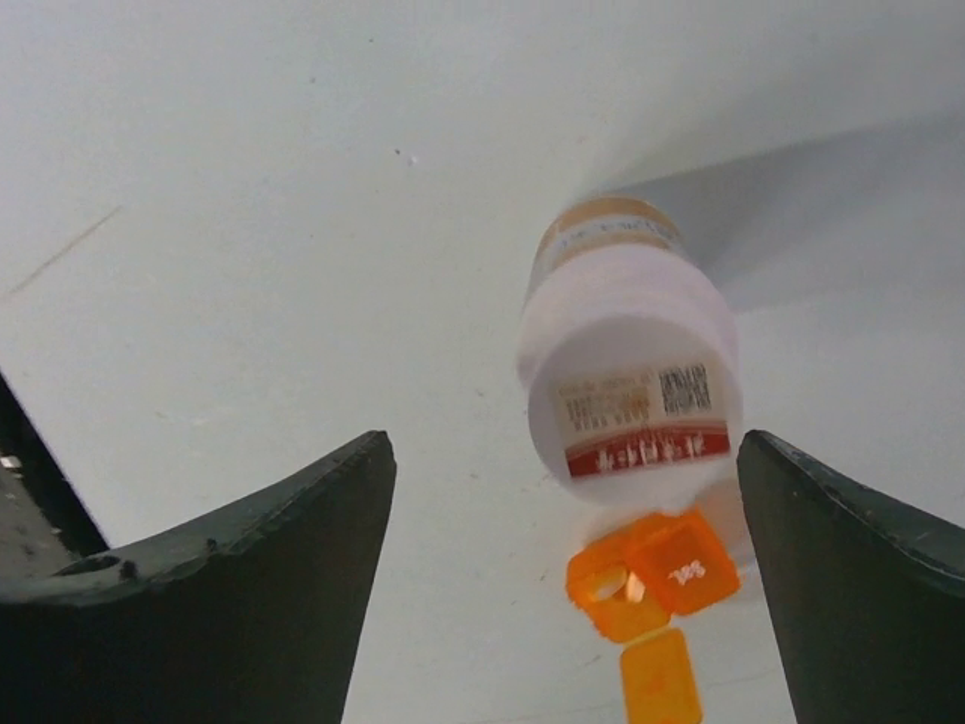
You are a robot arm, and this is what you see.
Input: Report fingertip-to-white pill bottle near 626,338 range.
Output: approximately 4.4 centimetres
